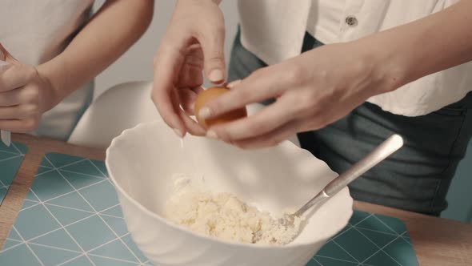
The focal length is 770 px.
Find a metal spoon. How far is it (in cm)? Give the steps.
Location: (347, 177)
Endpoints: (282, 223), (402, 139)
Span in the image = sqrt((402 - 282)^2 + (223 - 139)^2) = 146 px
Physical span ≈ 13.5 cm
Distance = focal length * physical span / span in the image = 770 * 13.5 / 146 = 71.2 cm
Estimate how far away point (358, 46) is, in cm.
66.4
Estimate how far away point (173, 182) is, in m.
0.796
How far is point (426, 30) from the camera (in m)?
0.686
